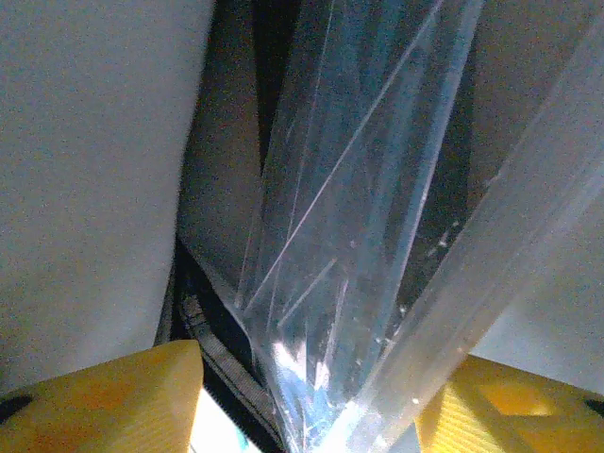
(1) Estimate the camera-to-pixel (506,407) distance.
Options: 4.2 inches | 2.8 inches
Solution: 2.8 inches
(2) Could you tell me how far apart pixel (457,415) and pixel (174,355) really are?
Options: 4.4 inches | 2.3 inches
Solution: 2.3 inches
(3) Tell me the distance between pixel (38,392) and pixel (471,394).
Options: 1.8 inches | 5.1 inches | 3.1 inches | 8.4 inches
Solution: 3.1 inches
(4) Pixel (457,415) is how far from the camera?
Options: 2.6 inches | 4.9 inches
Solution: 2.6 inches
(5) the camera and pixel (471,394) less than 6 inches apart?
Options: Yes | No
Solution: Yes
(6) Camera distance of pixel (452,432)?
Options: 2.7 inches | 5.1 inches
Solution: 2.7 inches
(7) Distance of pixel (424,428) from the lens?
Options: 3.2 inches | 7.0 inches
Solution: 3.2 inches
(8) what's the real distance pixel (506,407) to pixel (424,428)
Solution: 0.7 inches
